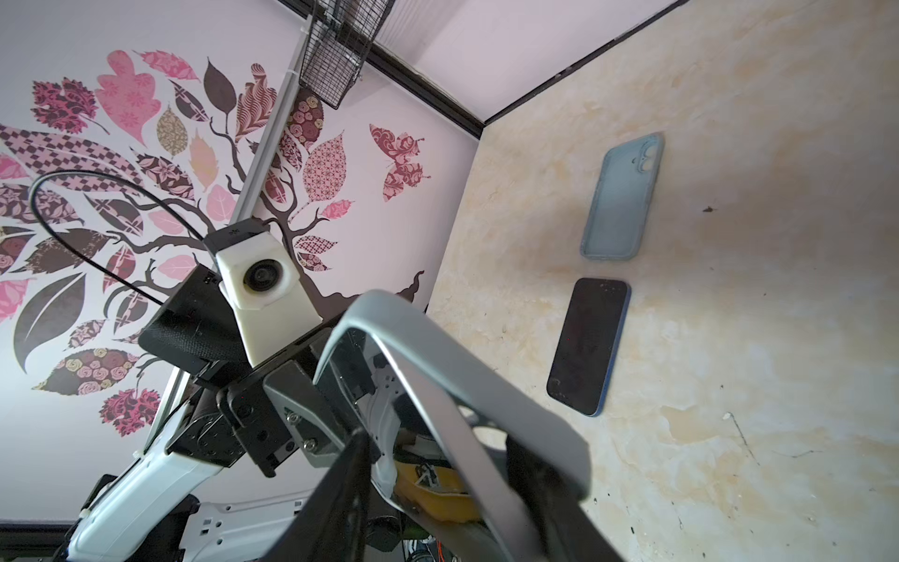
Prompt: If the gripper needs to retreat from the phone at pixel (597, 307), does it go left or right from the camera's viewpoint?
Response: Left.

Prompt: Looking at a transparency of this image from its reverse side, is the grey-blue case at pixel (619, 207) to the left or right?
Response: Left.

